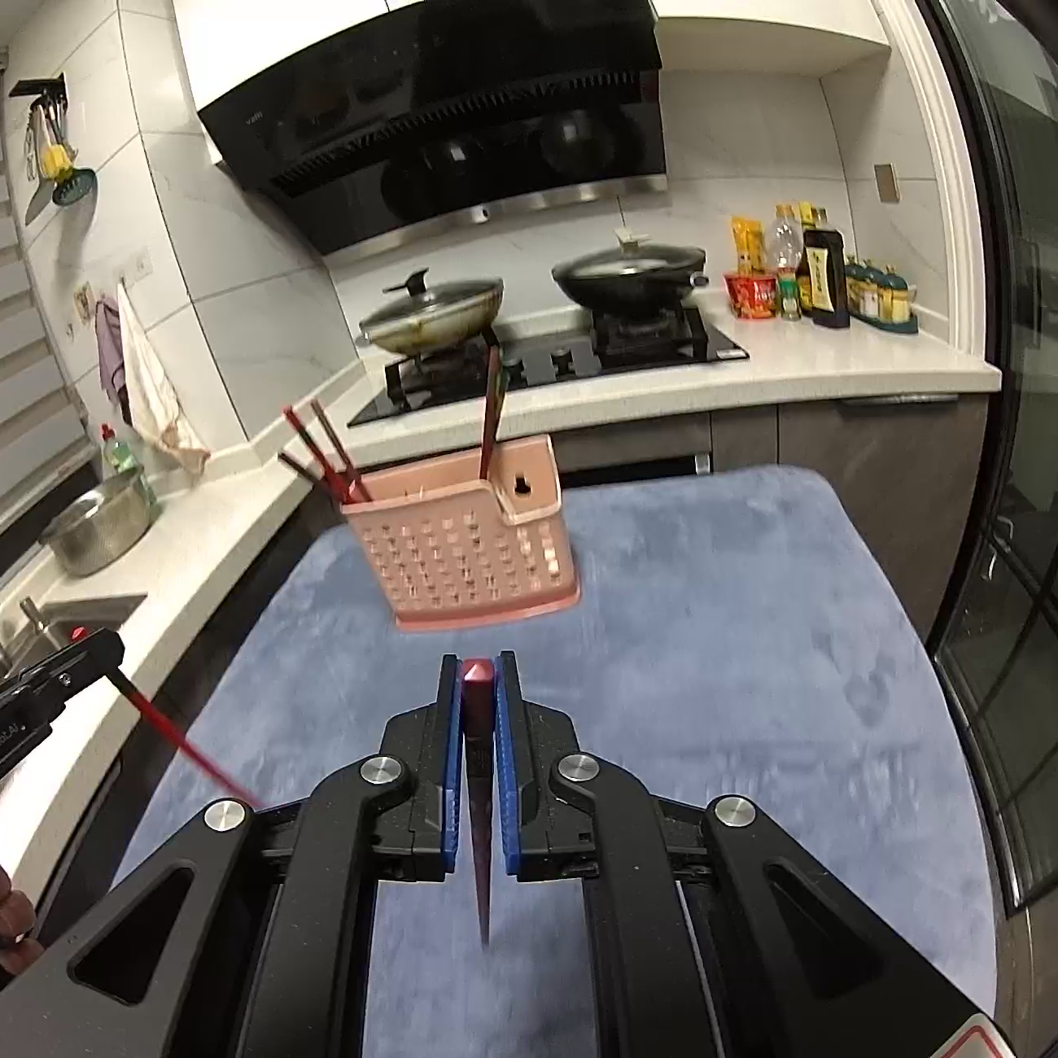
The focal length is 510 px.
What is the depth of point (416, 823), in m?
0.07
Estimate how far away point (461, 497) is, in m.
0.40
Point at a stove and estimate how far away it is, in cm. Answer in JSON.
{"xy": [672, 339], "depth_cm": 85.7}
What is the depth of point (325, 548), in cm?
68.0
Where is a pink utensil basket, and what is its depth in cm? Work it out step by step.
Location: (460, 548)
Edges: (367, 560), (563, 519)
Size in the image = √((563 - 367)² + (560 - 519)²) = 200 px
Actual size ≈ 17.9 cm
Distance from the camera = focal length × actual size / size in the image = 510 × 17.9 / 200 = 45.6 cm
